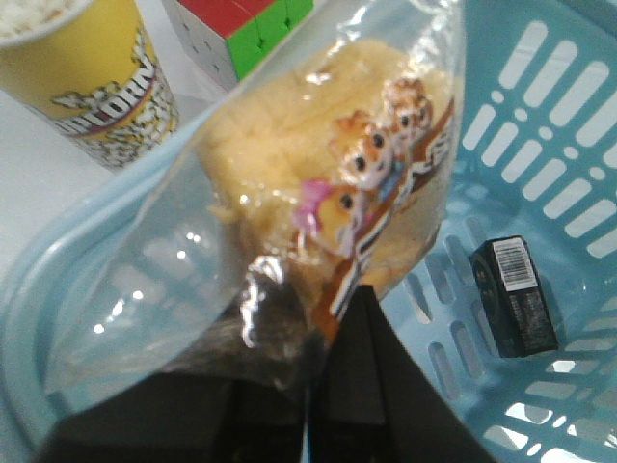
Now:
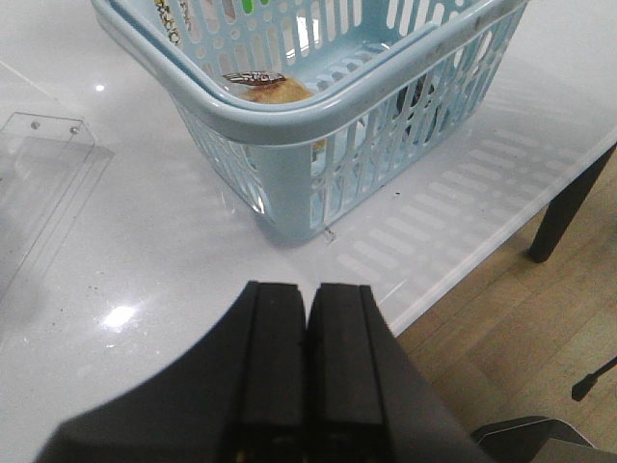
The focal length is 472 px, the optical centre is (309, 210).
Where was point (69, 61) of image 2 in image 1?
[13, 175]
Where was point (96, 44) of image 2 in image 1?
[48, 144]
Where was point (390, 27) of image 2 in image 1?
[470, 147]
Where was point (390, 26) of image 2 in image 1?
[470, 146]
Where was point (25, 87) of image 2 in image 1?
out of view
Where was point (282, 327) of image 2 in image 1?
on the gripper
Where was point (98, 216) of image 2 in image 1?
out of view
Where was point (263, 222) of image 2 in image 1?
out of view
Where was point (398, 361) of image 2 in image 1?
on the gripper
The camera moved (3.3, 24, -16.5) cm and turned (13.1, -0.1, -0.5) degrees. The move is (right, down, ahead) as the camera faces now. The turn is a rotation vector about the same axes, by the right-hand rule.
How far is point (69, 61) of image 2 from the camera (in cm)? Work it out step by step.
In image 1: (13, 175)
Lens distortion: small
Without the rotation = (13, 175) rotated by (-13.1, 0.1, 0.5) degrees = (11, 281)
Parallax in y = 281 - 61 = 220 px
Pixels from centre = 281 - 210 = 71 px
Depth = (focal length * move down - pixels from centre * move ahead) / parallax = (472 * 24 - 71 * (-16.5)) / 220 = (11328 - (-1171.5)) / 220 = 12499.5 / 220 = 56.8 cm
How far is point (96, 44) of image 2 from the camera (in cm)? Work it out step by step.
In image 1: (48, 144)
Lens distortion: small
Without the rotation = (48, 144) rotated by (-13.1, 0.1, 0.5) degrees = (51, 250)
Parallax in y = 250 - 44 = 206 px
Pixels from centre = 250 - 210 = 40 px
Depth = (focal length * move down - pixels from centre * move ahead) / parallax = (472 * 24 - 40 * (-16.5)) / 206 = (11328 - (-660)) / 206 = 11988 / 206 = 58.2 cm
